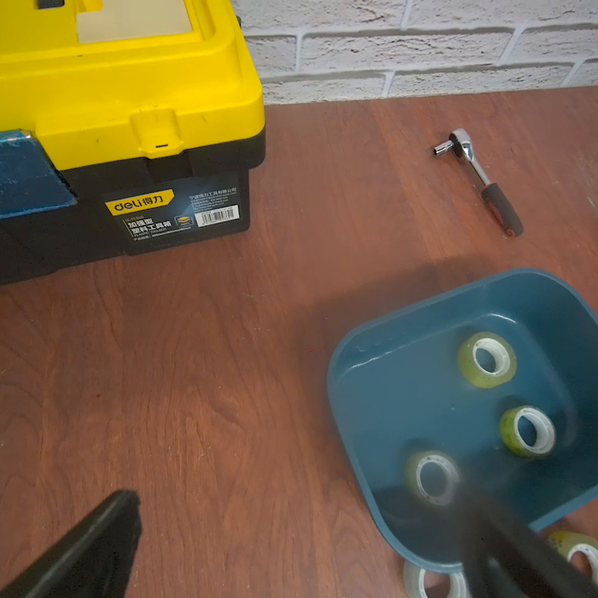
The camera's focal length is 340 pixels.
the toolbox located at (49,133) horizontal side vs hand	Left.
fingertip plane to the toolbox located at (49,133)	16.3 cm.
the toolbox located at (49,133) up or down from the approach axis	Up.
